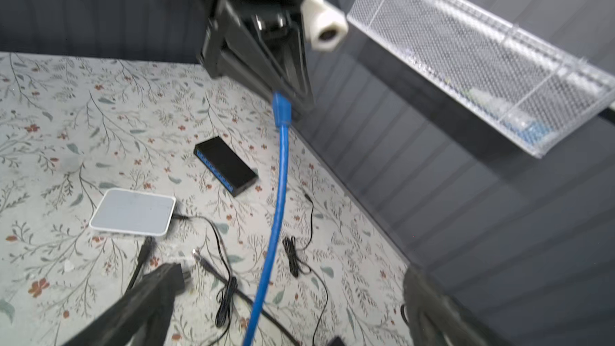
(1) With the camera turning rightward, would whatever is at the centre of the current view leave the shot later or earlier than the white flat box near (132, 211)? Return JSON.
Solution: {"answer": "later"}
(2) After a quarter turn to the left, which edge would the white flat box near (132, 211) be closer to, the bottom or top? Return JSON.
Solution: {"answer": "bottom"}
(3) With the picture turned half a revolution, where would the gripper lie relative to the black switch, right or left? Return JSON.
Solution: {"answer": "left"}
